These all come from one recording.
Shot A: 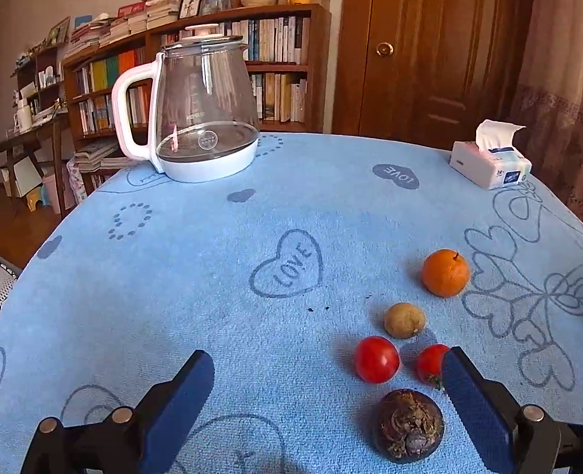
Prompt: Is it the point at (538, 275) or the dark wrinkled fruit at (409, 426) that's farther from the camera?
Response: The point at (538, 275)

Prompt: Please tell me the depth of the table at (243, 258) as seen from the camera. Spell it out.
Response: Twenty-six centimetres

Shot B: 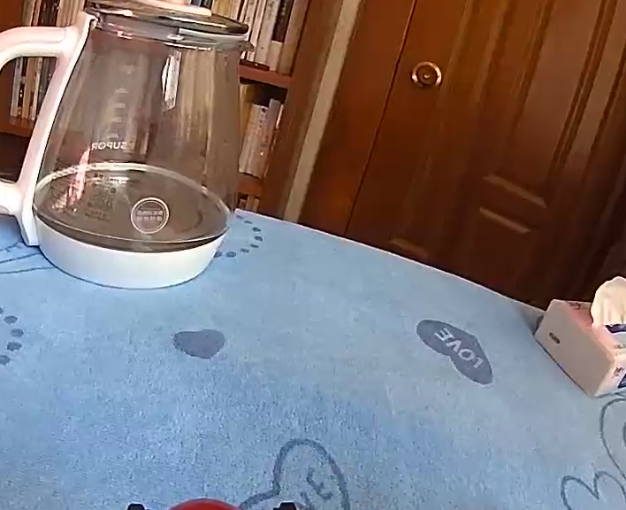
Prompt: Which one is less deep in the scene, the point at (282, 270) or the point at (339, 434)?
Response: The point at (339, 434)

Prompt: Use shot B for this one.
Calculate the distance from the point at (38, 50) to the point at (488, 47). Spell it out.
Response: One hundred twenty-two centimetres

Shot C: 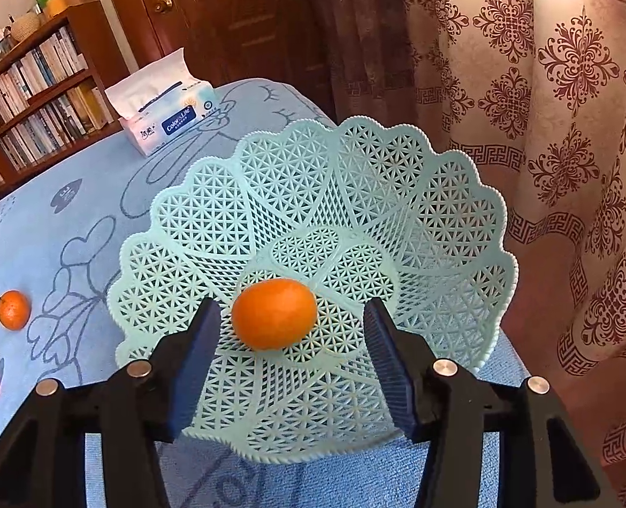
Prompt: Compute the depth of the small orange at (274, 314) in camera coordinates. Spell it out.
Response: Sixteen centimetres

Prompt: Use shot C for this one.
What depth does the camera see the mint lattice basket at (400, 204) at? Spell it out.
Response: Twenty-one centimetres

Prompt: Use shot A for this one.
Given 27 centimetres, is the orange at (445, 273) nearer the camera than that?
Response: Yep

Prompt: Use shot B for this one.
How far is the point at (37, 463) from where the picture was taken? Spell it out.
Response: Twenty centimetres

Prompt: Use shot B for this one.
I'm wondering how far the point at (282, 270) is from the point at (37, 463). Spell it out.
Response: Twenty-seven centimetres

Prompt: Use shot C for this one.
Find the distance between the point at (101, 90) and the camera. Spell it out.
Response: Ninety-three centimetres

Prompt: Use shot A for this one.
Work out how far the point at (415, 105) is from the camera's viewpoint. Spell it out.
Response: One hundred nineteen centimetres

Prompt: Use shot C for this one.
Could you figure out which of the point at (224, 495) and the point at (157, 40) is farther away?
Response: The point at (157, 40)

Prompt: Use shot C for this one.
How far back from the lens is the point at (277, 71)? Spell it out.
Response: One hundred nineteen centimetres

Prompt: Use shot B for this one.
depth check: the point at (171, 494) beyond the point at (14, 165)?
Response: Nope

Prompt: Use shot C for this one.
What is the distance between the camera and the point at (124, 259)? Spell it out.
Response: Seventeen centimetres

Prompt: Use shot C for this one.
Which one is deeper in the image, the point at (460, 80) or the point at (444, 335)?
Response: The point at (460, 80)

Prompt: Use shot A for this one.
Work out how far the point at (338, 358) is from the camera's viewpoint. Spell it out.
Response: Eighteen centimetres

